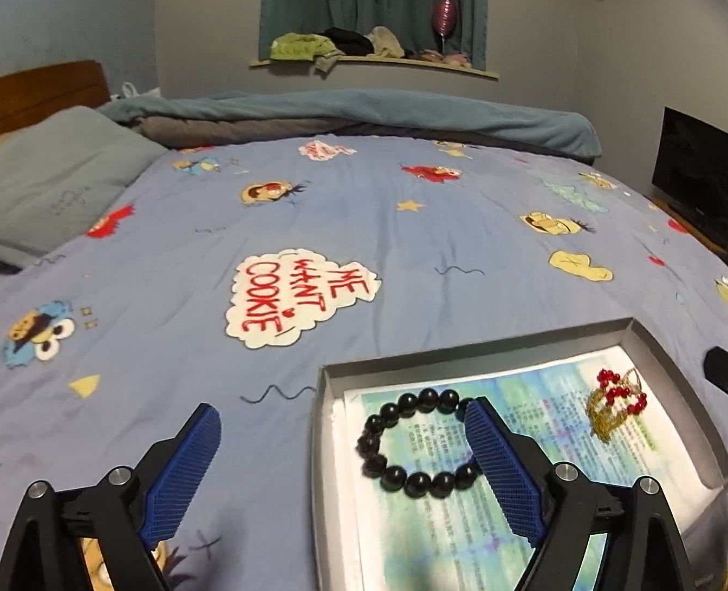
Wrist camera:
Measured from the camera, the closer of the rolled blanket at x=344, y=115 and the blue cartoon-print cover at x=290, y=218 is the blue cartoon-print cover.
The depth of the spot at x=524, y=381 is 9 inches.
Looking through the camera, the spot at x=220, y=220 is about 18 inches away.
Between the spot at x=500, y=217 and the spot at x=149, y=487, the one that comes first in depth is the spot at x=149, y=487.
The spot at x=272, y=83 lies at roughly 70 inches from the camera.
